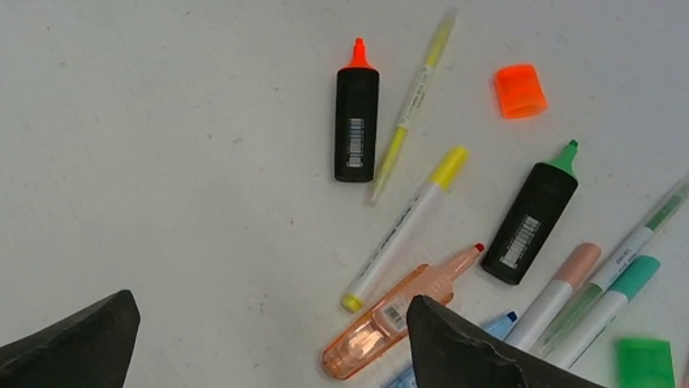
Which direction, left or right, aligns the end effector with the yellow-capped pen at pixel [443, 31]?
Right.
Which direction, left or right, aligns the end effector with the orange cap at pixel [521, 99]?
Right.
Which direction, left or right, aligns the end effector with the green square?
Right.
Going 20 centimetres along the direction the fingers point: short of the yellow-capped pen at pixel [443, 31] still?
Yes.
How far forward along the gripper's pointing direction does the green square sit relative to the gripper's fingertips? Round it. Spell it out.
Four centimetres.
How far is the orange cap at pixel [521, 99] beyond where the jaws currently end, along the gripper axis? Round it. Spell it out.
Nineteen centimetres.
